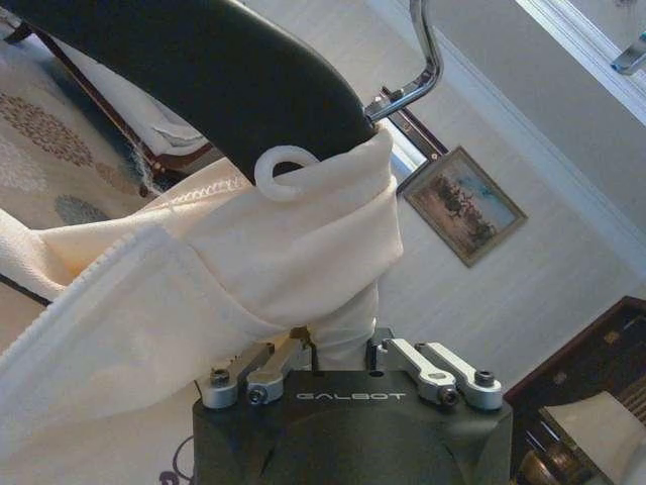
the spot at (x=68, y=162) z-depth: 92.4 in.
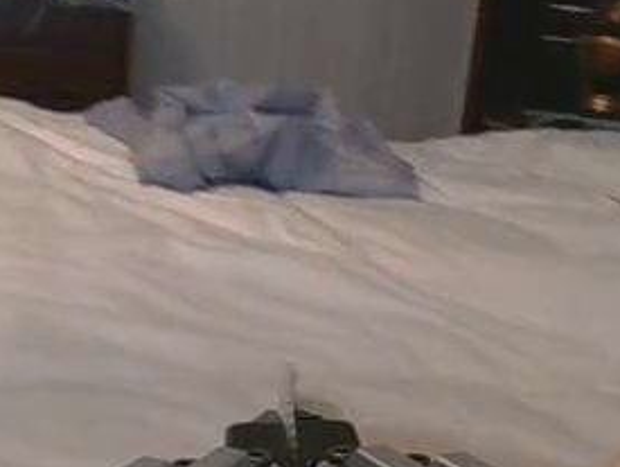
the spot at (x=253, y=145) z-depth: 45.4 in.
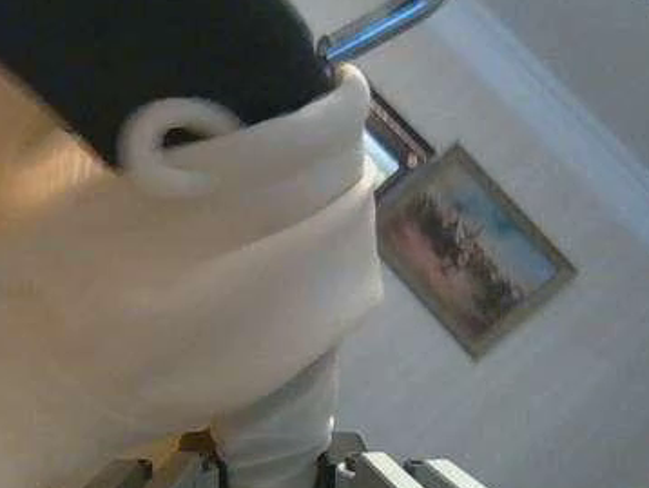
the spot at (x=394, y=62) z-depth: 136.3 in.
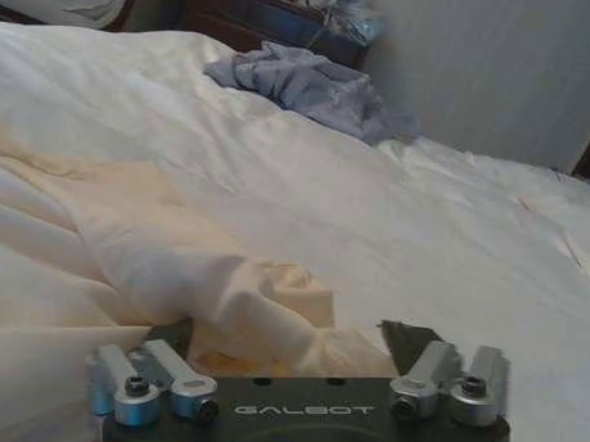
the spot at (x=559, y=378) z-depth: 16.0 in.
